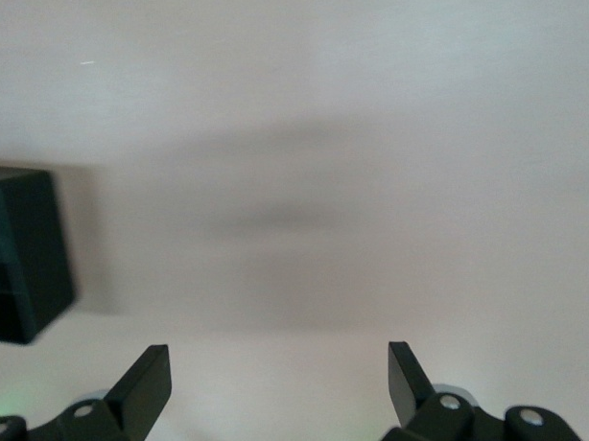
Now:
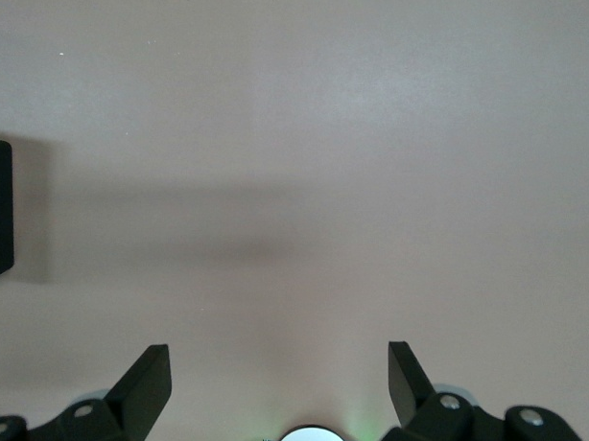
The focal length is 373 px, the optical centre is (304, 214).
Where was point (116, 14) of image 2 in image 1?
[138, 4]
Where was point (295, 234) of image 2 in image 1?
[379, 251]
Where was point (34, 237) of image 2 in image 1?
[92, 267]
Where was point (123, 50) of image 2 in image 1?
[151, 47]
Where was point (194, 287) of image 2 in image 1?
[264, 313]
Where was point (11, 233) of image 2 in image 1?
[69, 266]
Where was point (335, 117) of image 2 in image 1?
[424, 100]
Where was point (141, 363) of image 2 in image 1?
on the gripper
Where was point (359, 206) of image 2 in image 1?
[460, 212]
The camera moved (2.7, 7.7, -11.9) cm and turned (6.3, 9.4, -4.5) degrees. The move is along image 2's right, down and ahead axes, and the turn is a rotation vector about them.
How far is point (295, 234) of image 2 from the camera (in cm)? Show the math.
Match in image 1: (379, 251)
Lens distortion: small
Corrected for the turn = (379, 251) rotated by (-6.3, -9.4, 4.5) degrees = (313, 295)
Parallax in y = 295 - 234 = 61 px
Pixels from centre = 295 - 214 = 81 px
Depth = (focal length · move down - pixels from centre · move ahead) / parallax = (373 · 7.7 - 81 · (-11.9)) / 61 = (2872.1 - (-963.9)) / 61 = 3836 / 61 = 62.9 cm
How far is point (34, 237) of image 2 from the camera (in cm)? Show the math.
Match in image 1: (92, 267)
Lens distortion: small
Corrected for the turn = (92, 267) rotated by (-6.3, -9.4, 4.5) degrees = (-10, 297)
Parallax in y = 297 - 237 = 60 px
Pixels from centre = 297 - 214 = 83 px
Depth = (focal length · move down - pixels from centre · move ahead) / parallax = (373 · 7.7 - 83 · (-11.9)) / 60 = (2872.1 - (-987.7)) / 60 = 3859.8 / 60 = 64.3 cm
